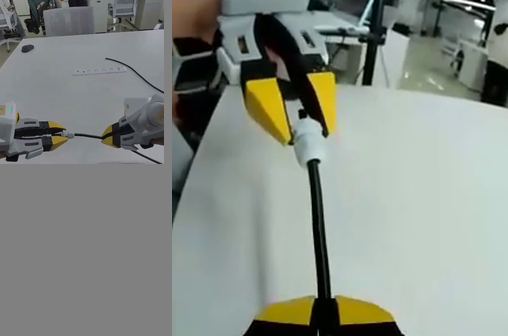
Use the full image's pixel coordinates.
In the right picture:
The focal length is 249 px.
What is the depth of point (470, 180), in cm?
34.1
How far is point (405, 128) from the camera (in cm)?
44.4
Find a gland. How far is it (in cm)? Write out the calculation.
Location: (307, 142)
Opposite edges: (293, 143), (325, 143)
Size in the image = 325 - 293 = 32 px
Real size ≈ 1.9 cm
Distance from the camera = focal length · real size / size in the image = 249 · 1.9 / 32 = 14.8 cm
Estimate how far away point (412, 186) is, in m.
0.320
